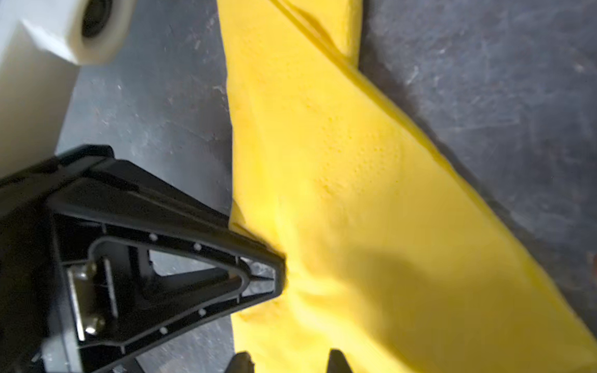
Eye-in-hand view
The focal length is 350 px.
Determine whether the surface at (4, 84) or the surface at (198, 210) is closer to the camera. surface at (4, 84)
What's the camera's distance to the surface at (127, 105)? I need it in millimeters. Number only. 230
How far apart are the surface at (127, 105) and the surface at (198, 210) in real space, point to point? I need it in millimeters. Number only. 134
